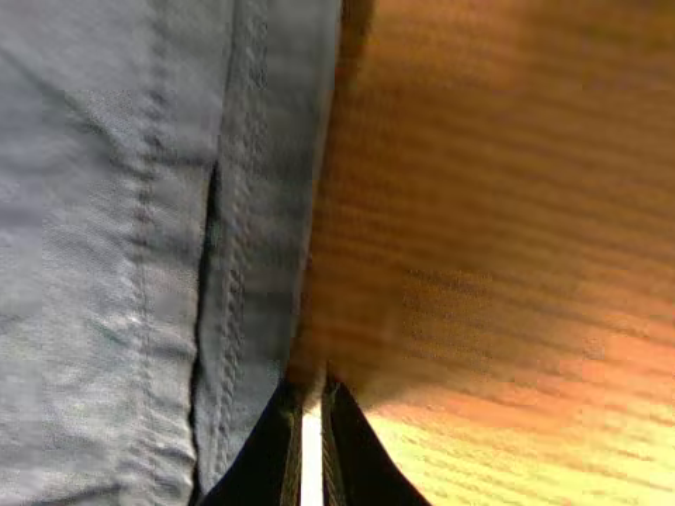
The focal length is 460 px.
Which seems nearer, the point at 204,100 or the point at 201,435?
the point at 204,100

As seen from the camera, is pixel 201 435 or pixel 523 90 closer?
pixel 523 90

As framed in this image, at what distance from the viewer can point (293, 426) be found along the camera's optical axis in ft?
0.241

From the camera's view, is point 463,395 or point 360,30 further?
point 463,395

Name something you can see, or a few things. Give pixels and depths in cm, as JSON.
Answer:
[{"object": "stitched hem", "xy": [242, 253], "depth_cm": 8.5}]

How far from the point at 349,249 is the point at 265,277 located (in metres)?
0.017

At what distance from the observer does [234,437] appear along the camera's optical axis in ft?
0.328

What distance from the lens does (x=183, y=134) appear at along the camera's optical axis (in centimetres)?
7.8

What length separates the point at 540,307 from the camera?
0.285 ft

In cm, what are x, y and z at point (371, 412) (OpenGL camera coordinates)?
(0.7, -3.4, -9.7)

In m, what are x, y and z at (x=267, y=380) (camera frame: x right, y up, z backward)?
(-0.015, -0.026, -0.094)

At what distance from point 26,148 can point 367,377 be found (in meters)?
0.079

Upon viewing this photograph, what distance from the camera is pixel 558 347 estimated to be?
0.295 feet

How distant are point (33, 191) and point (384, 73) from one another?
6.8 centimetres

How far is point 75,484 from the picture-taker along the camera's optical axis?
0.353 feet

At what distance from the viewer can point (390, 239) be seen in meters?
0.083

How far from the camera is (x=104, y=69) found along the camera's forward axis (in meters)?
0.074
